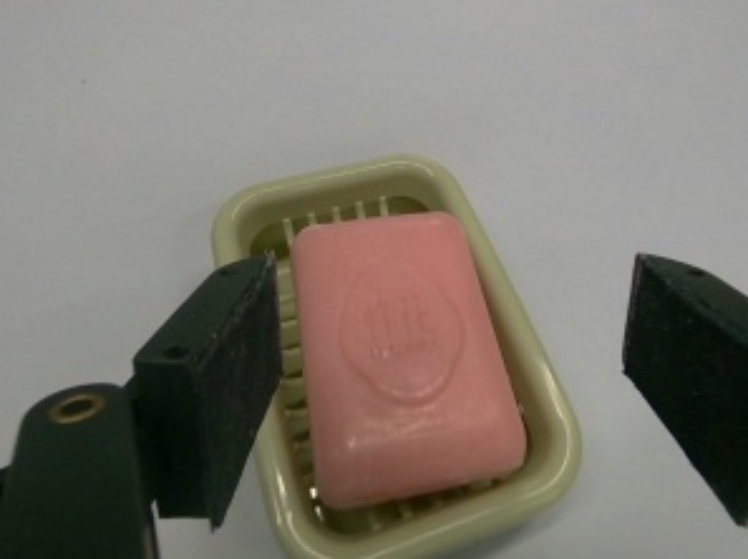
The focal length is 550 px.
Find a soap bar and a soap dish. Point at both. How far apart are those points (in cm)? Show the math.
Soap bar: at (416, 419), depth ≈ 12.8 cm
Soap dish: at (419, 527), depth ≈ 13.4 cm
Gap across the image ≈ 2.9 cm
Depth gap = 13.4 − 12.8 = 0.6 cm
Distance = √(gap across the image² + depth gap²) = √(2.9² + 0.6²) = 3.0 cm
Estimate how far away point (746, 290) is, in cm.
21.0
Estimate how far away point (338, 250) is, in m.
0.15
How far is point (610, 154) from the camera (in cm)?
24.2
